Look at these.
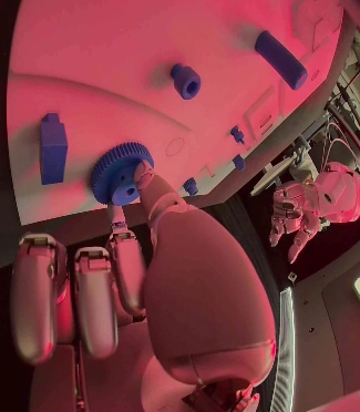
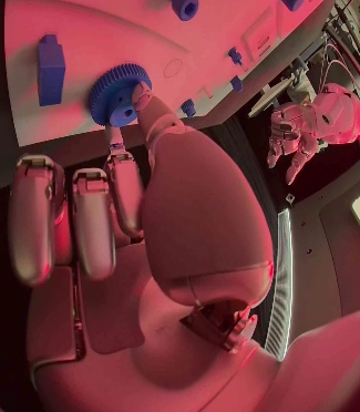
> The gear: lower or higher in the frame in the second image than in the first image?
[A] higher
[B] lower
A
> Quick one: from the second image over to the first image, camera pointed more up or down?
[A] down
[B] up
B
